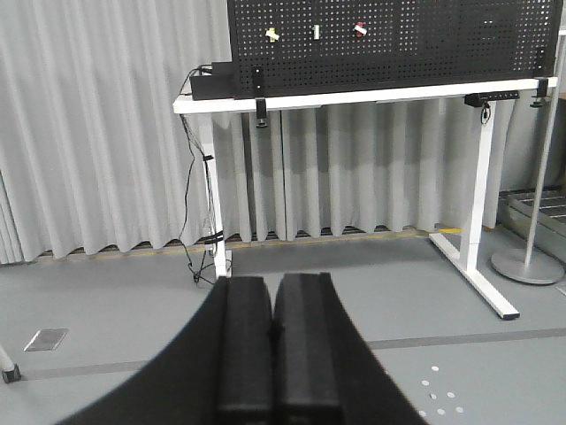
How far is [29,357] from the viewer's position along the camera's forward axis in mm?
1527

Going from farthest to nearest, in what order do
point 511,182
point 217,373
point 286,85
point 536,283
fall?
1. point 511,182
2. point 536,283
3. point 286,85
4. point 217,373

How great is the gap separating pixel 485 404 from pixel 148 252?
5.226ft

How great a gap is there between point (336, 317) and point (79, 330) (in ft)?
5.87

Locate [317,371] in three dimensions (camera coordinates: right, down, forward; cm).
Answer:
(0.8, 3.2, 8.0)

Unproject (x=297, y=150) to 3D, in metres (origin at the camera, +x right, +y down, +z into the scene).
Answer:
(0.126, -0.212, 2.087)

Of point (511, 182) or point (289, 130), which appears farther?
point (511, 182)

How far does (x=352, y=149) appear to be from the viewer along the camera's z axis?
2.12 m

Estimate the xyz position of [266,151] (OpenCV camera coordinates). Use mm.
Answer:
(-22, -203, 2084)

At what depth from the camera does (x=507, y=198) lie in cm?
222.7

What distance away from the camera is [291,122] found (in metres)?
2.02

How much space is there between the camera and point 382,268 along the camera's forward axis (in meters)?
1.98

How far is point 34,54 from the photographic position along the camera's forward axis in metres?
1.91

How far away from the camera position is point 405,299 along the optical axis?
68.63 inches

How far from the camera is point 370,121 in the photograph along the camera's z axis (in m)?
2.03

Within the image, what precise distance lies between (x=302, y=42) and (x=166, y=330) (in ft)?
3.67

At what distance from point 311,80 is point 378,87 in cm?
20.8

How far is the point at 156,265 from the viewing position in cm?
209.7

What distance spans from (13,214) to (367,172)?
5.538 feet

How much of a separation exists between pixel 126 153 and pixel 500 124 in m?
1.79

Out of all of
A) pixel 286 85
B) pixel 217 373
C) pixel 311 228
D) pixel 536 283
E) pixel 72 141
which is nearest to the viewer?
pixel 217 373

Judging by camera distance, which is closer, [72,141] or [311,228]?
[72,141]
